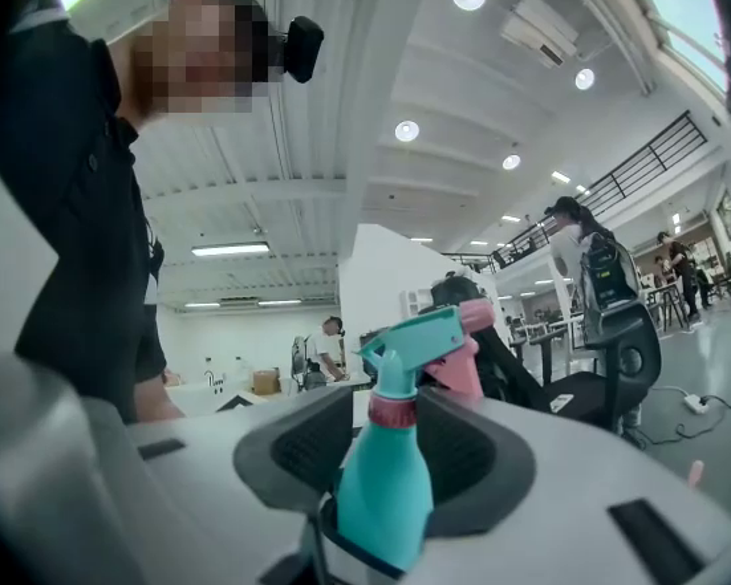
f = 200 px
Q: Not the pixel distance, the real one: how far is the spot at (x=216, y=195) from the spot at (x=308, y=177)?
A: 1.09 meters
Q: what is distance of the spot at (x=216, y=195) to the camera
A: 1.90 meters
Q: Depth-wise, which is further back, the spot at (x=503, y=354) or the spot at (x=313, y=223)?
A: the spot at (x=313, y=223)
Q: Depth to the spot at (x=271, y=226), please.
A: 2.76 meters
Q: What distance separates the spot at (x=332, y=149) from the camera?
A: 1.66 meters
